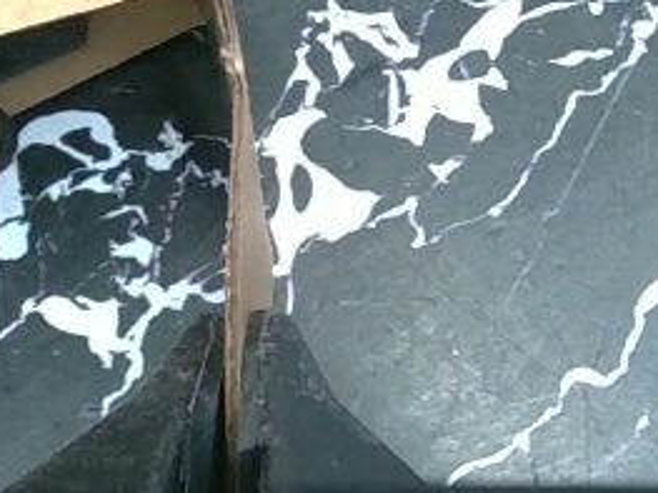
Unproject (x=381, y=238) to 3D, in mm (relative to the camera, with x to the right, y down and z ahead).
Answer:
(10, -2, 216)

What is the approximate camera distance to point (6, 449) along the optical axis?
0.21 metres

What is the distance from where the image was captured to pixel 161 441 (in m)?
0.10

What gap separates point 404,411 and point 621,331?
0.146 feet

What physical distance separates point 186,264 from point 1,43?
0.06m

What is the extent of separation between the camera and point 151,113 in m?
0.22

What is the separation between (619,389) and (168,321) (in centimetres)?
8.7

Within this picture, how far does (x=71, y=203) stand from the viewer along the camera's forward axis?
0.22m

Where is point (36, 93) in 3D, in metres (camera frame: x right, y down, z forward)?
(-0.062, -0.032, 0.225)

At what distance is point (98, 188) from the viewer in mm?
220

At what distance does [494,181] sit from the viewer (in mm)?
217

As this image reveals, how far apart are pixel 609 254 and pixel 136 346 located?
9.4 centimetres

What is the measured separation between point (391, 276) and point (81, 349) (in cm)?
6.3

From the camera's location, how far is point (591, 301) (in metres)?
0.21

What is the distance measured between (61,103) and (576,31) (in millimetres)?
108

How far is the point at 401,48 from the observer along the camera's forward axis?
22.4 centimetres

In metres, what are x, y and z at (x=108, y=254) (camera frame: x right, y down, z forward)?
(-0.044, 0.001, 0.217)

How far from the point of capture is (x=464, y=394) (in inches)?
8.20
